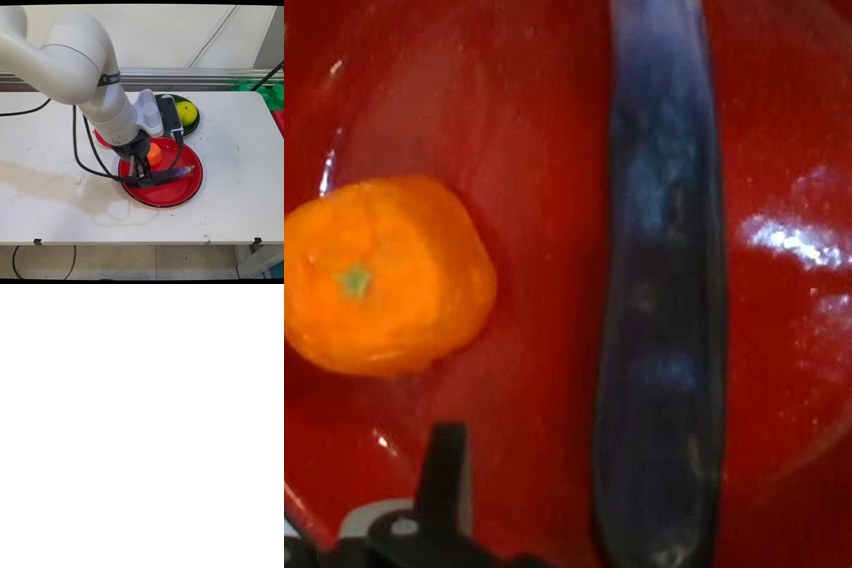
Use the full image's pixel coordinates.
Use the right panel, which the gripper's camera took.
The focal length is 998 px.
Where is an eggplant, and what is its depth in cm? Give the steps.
Location: (655, 292)
Edge pixels: (612, 236), (722, 239)
Size in pixels = sqrt((722 - 612)**2 + (239 - 236)**2) = 110 px
True size ~ 3.0 cm
Distance = focal length * true size / size in pixels = 998 * 3.0 / 110 = 27.2 cm
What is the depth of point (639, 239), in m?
0.28
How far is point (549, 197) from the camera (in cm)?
31.6
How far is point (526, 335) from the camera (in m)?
0.32
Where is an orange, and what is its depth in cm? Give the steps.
Location: (378, 275)
Edge pixels: (335, 190), (422, 371)
Size in pixels = sqrt((422 - 335)**2 + (371 - 190)**2) = 201 px
True size ~ 6.0 cm
Distance = focal length * true size / size in pixels = 998 * 6.0 / 201 = 29.8 cm
